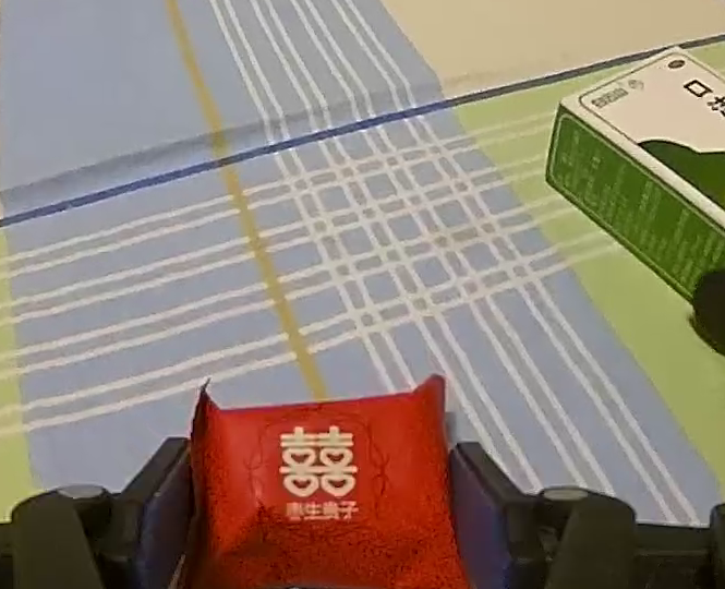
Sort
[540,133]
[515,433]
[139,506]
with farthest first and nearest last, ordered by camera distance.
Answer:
[540,133] → [515,433] → [139,506]

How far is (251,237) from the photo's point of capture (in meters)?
0.21

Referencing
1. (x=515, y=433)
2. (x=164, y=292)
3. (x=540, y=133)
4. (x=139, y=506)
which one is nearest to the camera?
(x=139, y=506)

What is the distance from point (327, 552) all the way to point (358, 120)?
142 millimetres

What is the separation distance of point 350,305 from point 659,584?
0.12 meters

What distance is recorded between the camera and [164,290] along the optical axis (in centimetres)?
19.9

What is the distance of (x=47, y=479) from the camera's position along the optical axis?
16.5cm

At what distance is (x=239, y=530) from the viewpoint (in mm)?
133

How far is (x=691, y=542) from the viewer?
0.09 m

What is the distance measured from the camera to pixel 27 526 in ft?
0.29

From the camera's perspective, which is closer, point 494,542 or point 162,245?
point 494,542

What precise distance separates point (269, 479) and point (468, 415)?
59 mm

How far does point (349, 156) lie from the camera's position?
230 mm

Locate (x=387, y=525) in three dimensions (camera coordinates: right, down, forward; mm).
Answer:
(4, 39, 136)

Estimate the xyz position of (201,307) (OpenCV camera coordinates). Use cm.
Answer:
(-3.9, 0.3, 19.7)

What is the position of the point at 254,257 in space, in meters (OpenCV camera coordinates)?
(-0.028, -0.009, 0.207)

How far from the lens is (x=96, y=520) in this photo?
104 millimetres

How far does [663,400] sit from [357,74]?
0.460 ft

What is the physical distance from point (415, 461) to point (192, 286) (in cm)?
8.5

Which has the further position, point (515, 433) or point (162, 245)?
point (162, 245)

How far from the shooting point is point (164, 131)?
0.773 ft

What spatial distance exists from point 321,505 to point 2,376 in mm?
94
